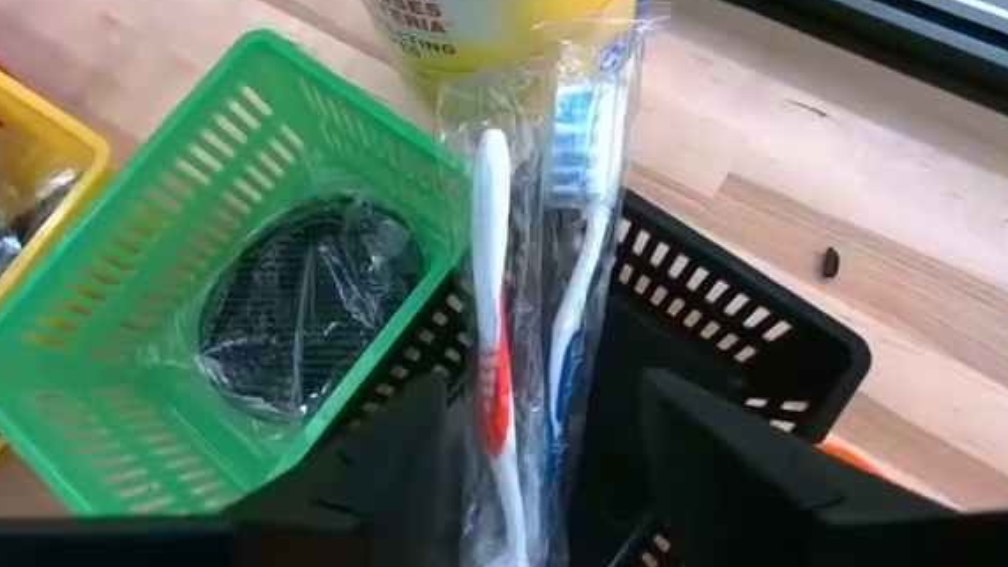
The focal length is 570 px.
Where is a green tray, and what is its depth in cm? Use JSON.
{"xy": [124, 430], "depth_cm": 20.2}
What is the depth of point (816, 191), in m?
0.220
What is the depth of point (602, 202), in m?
0.156
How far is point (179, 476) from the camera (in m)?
0.198
